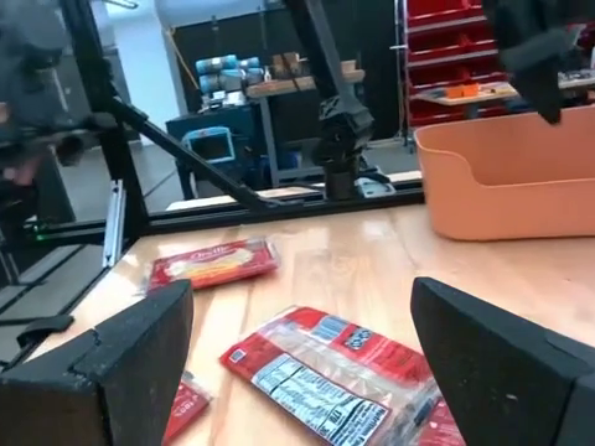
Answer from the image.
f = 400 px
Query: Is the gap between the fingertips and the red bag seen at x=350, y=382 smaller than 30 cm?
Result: Yes
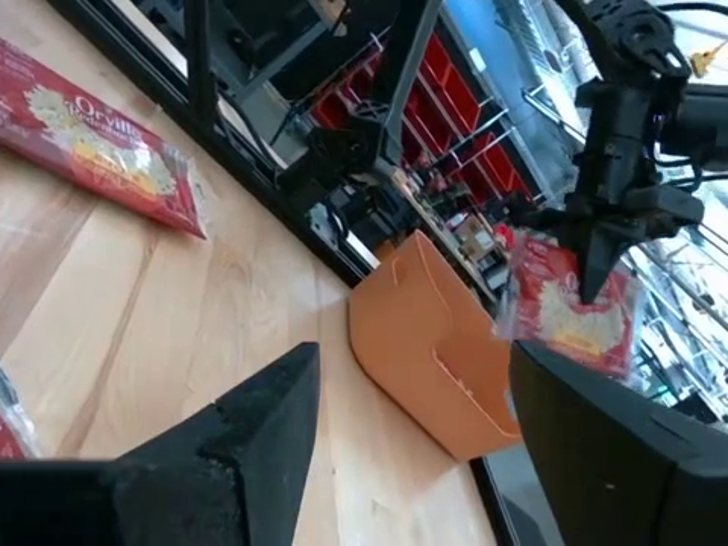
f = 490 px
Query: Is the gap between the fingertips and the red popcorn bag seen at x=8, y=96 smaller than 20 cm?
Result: No
